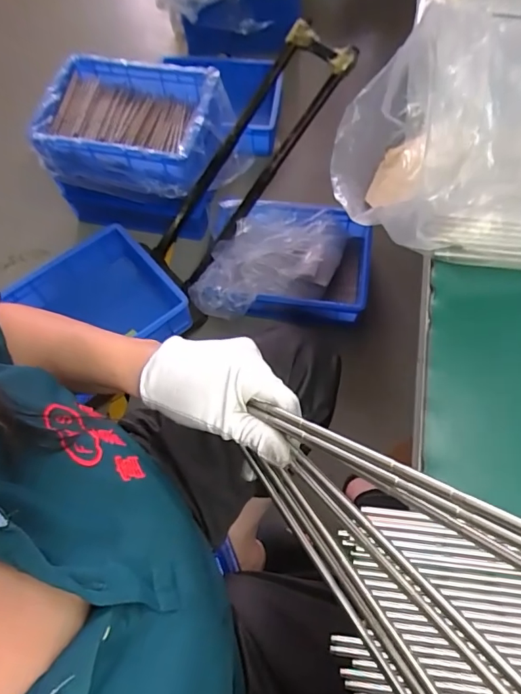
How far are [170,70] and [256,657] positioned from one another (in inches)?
45.58

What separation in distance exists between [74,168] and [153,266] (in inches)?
11.14

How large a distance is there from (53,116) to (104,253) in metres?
0.32

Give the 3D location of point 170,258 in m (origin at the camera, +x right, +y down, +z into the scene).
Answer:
(-0.249, -0.243, 1.303)

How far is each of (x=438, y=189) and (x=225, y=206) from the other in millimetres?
837

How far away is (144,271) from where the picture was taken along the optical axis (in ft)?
3.58

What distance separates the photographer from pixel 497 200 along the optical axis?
432 mm

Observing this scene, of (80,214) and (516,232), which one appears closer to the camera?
(516,232)

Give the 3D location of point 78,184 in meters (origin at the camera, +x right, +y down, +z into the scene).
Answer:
(-0.423, -0.378, 1.098)

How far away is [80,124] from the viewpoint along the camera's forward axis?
1111 millimetres

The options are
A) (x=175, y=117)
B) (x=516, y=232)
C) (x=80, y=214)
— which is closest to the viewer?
(x=516, y=232)

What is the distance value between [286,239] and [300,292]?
13.3cm

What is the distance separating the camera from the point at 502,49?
0.38 m

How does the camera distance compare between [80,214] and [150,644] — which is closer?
[150,644]

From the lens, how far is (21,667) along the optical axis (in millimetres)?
195

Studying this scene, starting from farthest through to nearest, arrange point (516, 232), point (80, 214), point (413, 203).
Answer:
1. point (80, 214)
2. point (516, 232)
3. point (413, 203)

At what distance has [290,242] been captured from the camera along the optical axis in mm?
1149

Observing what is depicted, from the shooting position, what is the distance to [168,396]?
0.991 feet

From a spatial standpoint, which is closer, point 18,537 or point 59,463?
point 18,537

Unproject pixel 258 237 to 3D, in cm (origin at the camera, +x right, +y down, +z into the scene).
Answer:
(-0.4, -26.3, 113.9)

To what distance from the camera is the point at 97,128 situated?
3.662 ft

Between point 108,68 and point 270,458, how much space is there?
3.695ft

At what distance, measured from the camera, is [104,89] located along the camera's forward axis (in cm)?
108.8
